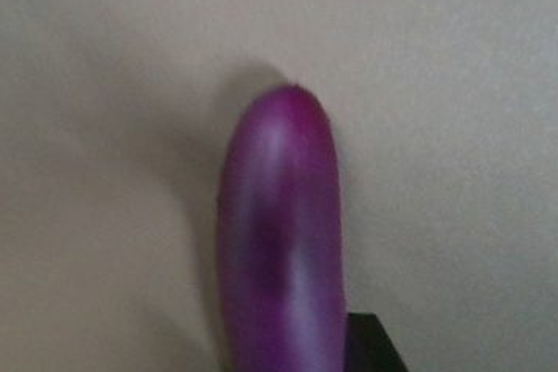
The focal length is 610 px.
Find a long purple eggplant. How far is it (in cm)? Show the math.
Pixel: (279, 203)
Opposite edges: (220, 293), (341, 284)
Size in pixels = sqrt((341 - 220)^2 + (293 - 284)^2) = 121 px
Actual size: about 3.9 cm
Depth = focal length * actual size / size in pixels = 610 * 3.9 / 121 = 19.7 cm
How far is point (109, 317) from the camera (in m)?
0.228
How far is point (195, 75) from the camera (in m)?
0.209
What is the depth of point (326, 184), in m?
0.182
